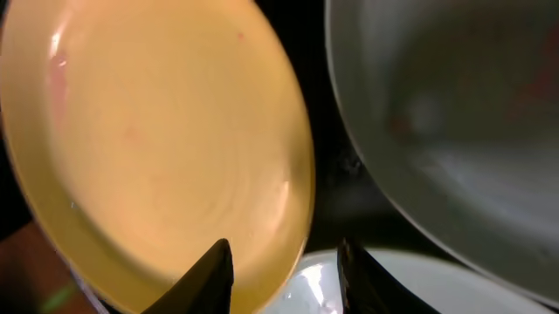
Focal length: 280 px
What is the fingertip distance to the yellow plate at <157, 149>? 9.4 centimeters
